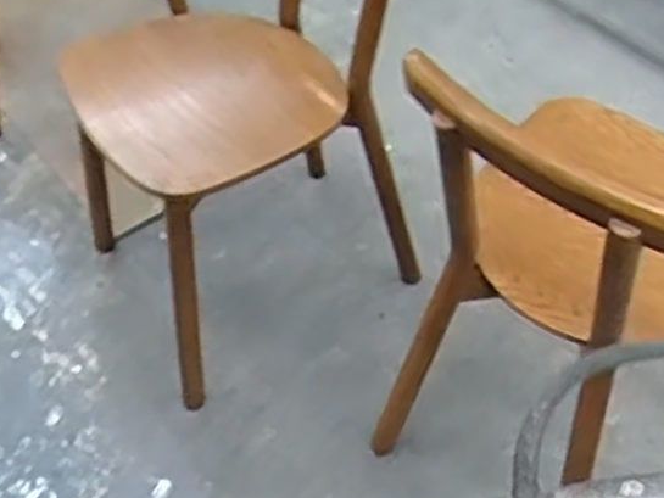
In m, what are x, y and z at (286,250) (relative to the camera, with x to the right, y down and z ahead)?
(-0.088, 0.002, 1.903)

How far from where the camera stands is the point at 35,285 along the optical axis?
1899mm

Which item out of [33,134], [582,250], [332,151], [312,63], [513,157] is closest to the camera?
[513,157]

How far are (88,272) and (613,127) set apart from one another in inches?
41.68

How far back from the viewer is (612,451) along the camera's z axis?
5.137 ft

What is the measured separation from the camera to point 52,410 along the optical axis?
1.694 m

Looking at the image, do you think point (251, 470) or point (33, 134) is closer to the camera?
point (251, 470)

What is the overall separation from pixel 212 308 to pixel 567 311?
2.369 ft

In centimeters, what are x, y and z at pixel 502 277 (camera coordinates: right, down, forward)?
(22.9, 3.8, 126.8)

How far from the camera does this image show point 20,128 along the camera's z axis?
2301mm

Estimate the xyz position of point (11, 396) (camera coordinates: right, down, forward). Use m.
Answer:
(-0.553, 0.254, 1.727)

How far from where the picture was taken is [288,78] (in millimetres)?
1585

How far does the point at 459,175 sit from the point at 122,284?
96.7cm

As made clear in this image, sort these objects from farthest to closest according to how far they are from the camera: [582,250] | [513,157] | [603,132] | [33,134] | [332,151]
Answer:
1. [33,134]
2. [332,151]
3. [603,132]
4. [582,250]
5. [513,157]

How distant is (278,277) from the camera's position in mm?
1810

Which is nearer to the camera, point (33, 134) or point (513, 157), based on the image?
point (513, 157)

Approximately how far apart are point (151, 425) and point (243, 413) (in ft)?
0.504

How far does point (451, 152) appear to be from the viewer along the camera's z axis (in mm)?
1079

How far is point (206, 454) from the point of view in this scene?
5.331 ft

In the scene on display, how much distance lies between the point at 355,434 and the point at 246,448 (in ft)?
0.629

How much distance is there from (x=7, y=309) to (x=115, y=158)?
1.814 feet

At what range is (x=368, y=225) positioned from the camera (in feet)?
6.551

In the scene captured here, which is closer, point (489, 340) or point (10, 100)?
point (489, 340)
